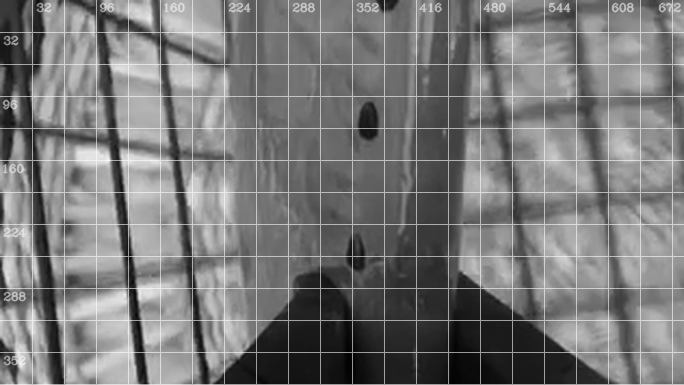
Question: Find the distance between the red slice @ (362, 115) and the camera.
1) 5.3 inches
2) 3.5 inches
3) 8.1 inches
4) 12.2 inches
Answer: 2

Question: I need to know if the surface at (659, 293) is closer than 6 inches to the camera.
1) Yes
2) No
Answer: 2

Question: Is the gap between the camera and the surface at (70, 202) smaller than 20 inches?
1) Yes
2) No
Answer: 1

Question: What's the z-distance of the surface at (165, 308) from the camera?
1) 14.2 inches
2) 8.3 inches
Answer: 2

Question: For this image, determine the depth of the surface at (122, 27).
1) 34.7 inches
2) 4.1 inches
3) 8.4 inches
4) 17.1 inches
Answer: 3

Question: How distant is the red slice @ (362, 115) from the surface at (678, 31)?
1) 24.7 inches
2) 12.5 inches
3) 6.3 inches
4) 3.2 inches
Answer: 3

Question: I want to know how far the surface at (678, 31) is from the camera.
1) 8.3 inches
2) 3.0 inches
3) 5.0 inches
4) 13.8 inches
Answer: 1

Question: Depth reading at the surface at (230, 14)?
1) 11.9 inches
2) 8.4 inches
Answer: 2

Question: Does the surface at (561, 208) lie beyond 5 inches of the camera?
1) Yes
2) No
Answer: 1

